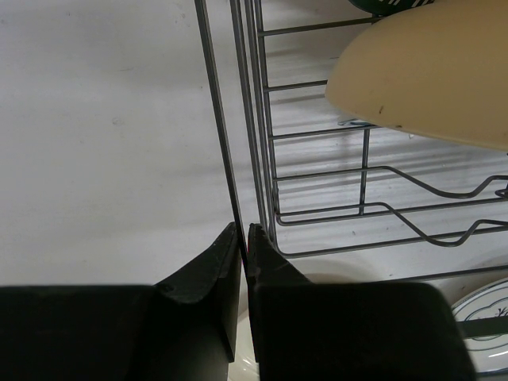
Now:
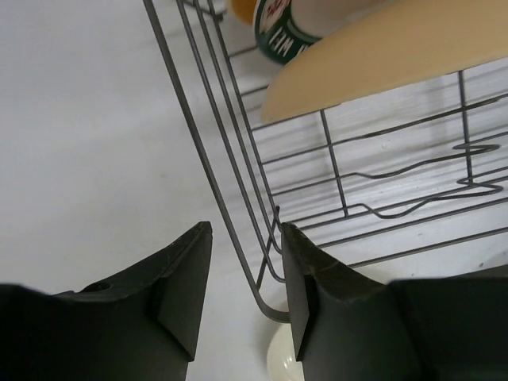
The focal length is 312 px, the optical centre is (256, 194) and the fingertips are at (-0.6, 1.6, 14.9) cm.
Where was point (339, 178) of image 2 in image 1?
[365, 171]
